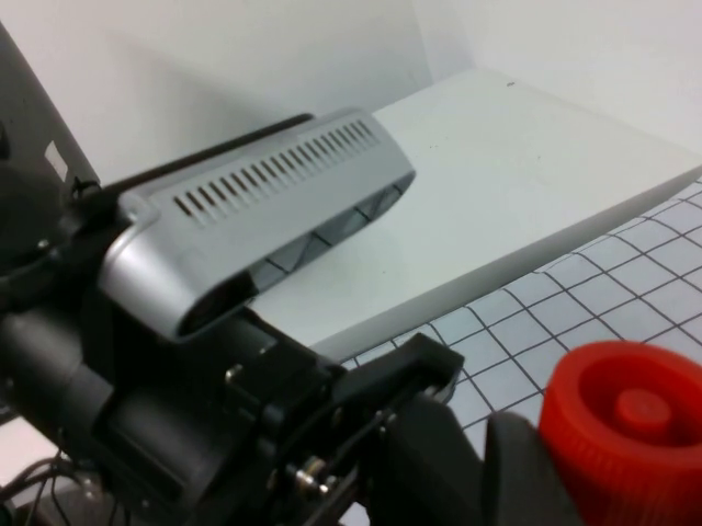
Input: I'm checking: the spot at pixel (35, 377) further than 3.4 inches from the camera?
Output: yes
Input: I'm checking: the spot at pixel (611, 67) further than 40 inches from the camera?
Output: no
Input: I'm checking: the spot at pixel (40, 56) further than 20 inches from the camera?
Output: yes
